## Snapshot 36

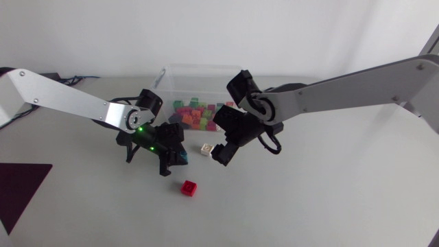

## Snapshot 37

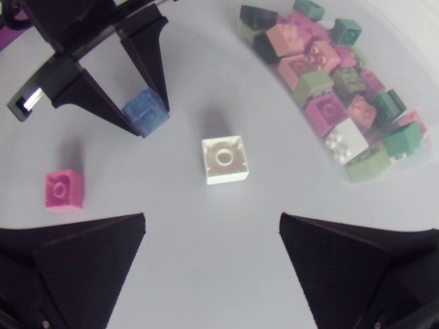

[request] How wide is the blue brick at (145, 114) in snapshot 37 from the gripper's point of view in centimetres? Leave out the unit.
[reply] 3.1
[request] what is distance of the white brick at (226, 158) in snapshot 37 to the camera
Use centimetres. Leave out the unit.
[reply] 16.7
